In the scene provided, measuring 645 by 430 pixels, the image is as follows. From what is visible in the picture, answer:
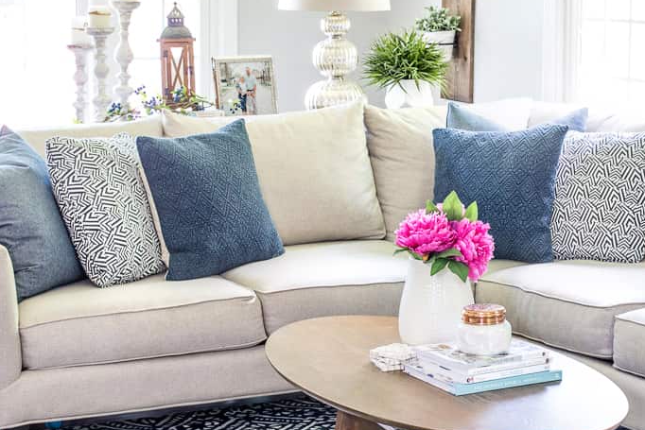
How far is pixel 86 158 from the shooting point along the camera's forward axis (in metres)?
4.05

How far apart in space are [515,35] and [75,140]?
240cm

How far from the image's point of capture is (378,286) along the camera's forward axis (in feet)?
13.5

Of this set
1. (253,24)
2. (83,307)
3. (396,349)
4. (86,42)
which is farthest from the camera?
(253,24)

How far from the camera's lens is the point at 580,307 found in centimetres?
375

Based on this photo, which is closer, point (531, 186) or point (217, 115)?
point (531, 186)

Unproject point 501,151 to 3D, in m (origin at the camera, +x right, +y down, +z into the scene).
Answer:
(0.60, -0.21, 4.31)

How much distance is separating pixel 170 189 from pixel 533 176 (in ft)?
3.92

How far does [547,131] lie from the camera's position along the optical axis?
4317mm

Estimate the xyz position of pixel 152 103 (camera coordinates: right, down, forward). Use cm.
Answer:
(-65, -43, 498)

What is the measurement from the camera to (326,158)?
459 centimetres

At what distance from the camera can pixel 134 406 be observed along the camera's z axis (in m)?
3.84

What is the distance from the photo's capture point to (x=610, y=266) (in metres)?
4.17

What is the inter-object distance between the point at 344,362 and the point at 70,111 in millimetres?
3315

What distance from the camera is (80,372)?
148 inches

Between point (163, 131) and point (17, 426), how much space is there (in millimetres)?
1214

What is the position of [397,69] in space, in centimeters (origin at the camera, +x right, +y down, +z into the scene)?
(33, -63, 556)

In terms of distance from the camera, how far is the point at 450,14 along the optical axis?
239 inches

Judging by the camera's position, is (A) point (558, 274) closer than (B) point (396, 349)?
No

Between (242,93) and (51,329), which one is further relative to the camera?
(242,93)

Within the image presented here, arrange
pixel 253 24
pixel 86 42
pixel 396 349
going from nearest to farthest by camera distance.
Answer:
pixel 396 349 < pixel 86 42 < pixel 253 24

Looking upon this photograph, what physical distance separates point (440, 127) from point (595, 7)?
1073 mm

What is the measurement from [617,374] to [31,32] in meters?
3.45
